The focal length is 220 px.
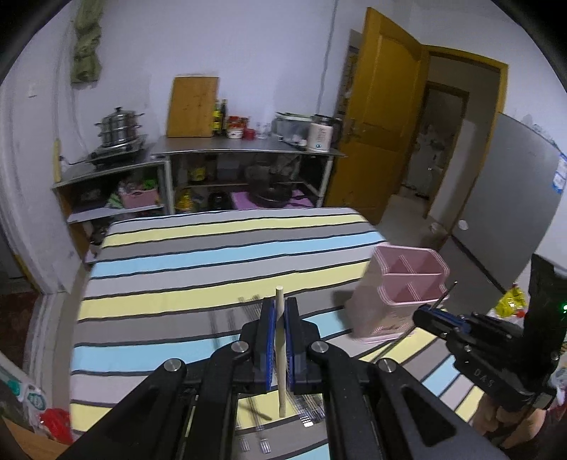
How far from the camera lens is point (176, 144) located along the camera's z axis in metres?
1.067

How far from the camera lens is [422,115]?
237.4cm

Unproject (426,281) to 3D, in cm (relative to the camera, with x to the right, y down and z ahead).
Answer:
(25.9, 6.2, 32.1)

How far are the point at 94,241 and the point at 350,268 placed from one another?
4.759 ft

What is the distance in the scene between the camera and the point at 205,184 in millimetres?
1395

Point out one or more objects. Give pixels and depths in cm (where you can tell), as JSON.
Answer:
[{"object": "striped tablecloth", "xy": [213, 269], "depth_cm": 41.7}, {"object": "pale wooden chopstick", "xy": [281, 357]}]

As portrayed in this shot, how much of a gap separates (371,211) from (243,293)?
6.290ft

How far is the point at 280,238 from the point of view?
1.731 ft

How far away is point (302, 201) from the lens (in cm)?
151.9

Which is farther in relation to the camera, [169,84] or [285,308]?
[169,84]

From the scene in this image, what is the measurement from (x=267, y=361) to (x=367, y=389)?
0.040 meters

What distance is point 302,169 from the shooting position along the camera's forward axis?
1684 millimetres

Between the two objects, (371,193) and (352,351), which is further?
(371,193)

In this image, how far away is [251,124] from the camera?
1.393m

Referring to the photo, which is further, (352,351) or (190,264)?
(190,264)

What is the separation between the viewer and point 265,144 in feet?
4.053

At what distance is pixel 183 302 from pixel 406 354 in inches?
16.28

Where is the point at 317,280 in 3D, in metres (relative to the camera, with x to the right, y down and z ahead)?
(0.075, 0.067, 0.436)
